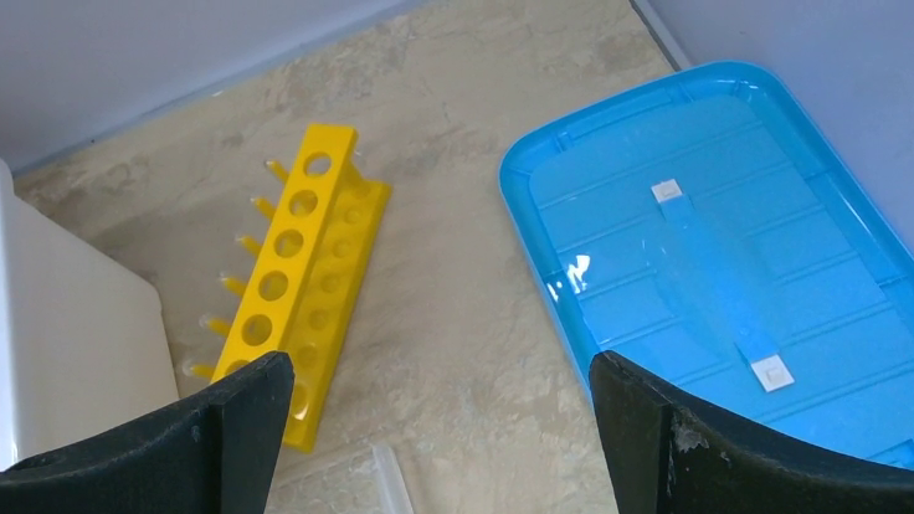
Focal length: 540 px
Would an arrow drawn from the gripper pointing toward the blue lid at (x=727, y=267) aim to the left or right?
Answer:
right
Would the blue lid at (x=727, y=267) have to move leftward in the picture to reach its centre?
Answer:
yes
